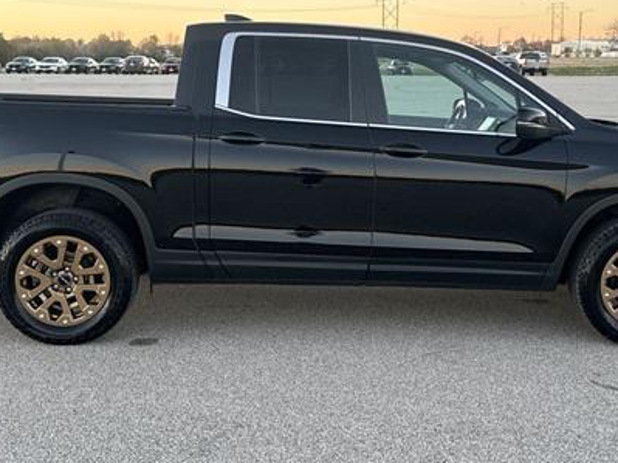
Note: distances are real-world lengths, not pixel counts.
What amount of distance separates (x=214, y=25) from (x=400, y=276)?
6.15 feet

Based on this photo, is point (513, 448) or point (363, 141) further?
point (363, 141)

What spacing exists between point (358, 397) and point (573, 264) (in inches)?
65.8

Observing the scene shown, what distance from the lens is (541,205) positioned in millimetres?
4772

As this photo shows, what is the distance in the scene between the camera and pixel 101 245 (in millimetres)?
4813

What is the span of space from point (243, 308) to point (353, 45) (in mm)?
1919

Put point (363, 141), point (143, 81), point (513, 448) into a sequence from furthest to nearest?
point (143, 81) → point (363, 141) → point (513, 448)

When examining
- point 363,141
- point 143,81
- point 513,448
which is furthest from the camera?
point 143,81

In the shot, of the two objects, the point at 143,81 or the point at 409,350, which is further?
the point at 143,81

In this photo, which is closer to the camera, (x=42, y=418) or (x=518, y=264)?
(x=42, y=418)

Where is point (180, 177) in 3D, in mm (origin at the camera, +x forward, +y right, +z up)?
(4786, -748, 317)

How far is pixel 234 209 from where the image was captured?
482 centimetres

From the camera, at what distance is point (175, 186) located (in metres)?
4.80

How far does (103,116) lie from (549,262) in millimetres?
2771

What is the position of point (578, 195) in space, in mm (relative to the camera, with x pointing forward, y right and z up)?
(4753, 1574, 208)

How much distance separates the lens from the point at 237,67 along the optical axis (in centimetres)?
487

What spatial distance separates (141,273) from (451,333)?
195cm

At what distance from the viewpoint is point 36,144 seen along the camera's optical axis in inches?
189

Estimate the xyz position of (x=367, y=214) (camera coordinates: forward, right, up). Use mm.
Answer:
(4772, 343, 100)

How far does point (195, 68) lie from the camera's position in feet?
16.0

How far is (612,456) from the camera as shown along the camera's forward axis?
3491 millimetres

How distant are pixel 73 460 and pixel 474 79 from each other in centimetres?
305

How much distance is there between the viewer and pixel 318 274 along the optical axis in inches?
193
